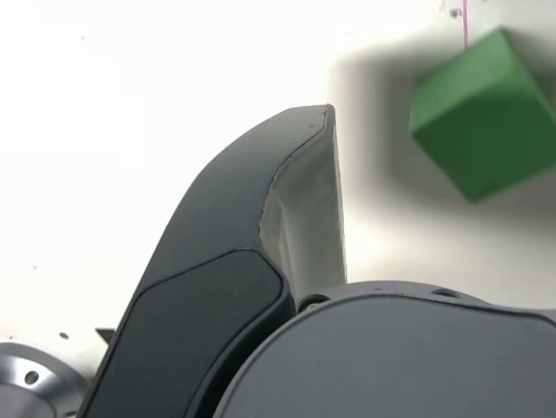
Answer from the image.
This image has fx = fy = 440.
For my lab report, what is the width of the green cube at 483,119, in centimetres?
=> 4.2 centimetres
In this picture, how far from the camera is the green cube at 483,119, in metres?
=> 0.142 metres
